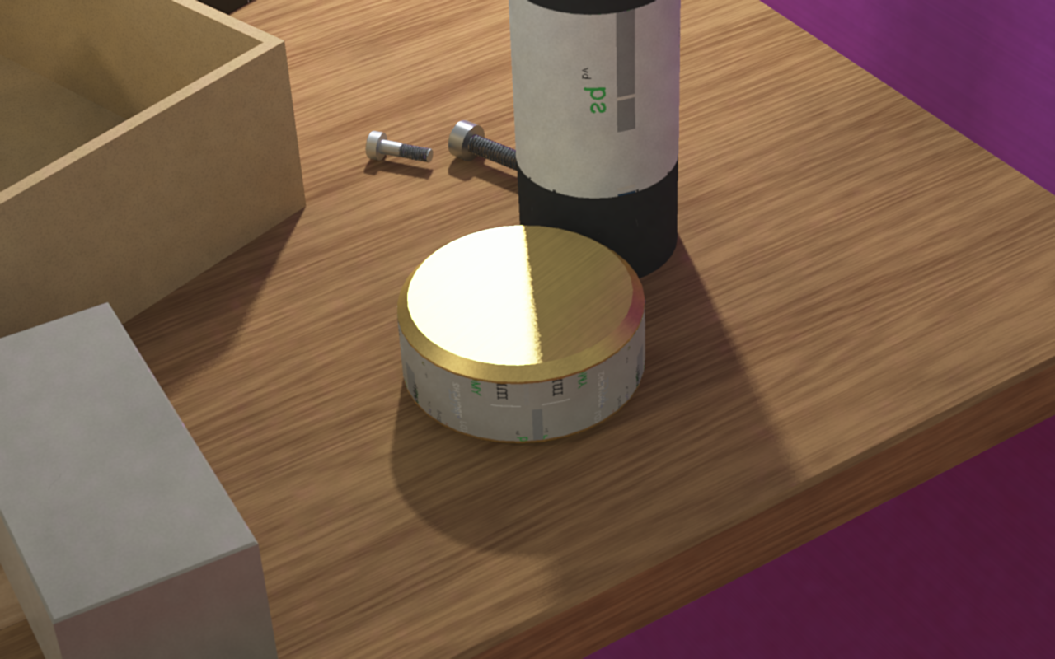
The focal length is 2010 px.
Question: distance from camera to the bolt seen at (400, 150)? Tell me briefly.
Answer: The z-distance from the camera to the bolt seen at (400, 150) is 80.6 centimeters.

Question: What's the depth of the can seen at (522, 334) in this frame? Tell me briefly.
Answer: The distance from the camera to the can seen at (522, 334) is 66.9 centimeters.

Question: Range to pixel (498, 8)? Tell me briefly.
Answer: The distance from the camera to pixel (498, 8) is 90.5 centimeters.

